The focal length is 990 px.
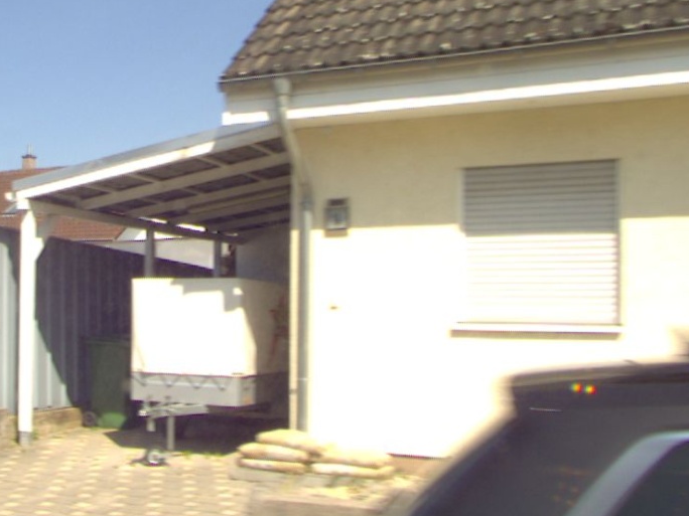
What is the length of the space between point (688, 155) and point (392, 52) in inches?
87.0

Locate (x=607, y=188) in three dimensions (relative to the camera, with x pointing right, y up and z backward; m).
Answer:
(1.89, 0.49, -8.15)

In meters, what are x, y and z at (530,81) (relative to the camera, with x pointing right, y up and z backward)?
(1.27, 1.22, -7.73)

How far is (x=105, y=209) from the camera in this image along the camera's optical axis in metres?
11.5

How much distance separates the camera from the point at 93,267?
11805 mm

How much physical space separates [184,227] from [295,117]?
5544 mm

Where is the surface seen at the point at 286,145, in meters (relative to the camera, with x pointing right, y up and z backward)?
(-0.60, 1.08, -10.02)

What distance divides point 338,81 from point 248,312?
2384mm

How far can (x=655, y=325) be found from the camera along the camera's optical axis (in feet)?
26.1

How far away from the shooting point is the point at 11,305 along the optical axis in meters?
10.1

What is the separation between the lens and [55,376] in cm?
1095

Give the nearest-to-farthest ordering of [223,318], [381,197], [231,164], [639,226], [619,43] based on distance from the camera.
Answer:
1. [619,43]
2. [639,226]
3. [381,197]
4. [223,318]
5. [231,164]

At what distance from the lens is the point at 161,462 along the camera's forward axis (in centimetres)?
884

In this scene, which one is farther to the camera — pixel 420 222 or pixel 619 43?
pixel 420 222

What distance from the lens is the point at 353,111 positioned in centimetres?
811

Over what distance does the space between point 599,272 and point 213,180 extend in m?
4.02

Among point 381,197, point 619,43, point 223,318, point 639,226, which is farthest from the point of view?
point 223,318

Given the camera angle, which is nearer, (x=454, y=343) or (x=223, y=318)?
(x=454, y=343)

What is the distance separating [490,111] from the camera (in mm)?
8257

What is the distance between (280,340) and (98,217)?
8.55 ft

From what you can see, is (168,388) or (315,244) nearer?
(315,244)

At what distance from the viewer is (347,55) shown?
26.8 ft

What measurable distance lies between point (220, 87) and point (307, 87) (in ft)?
2.33
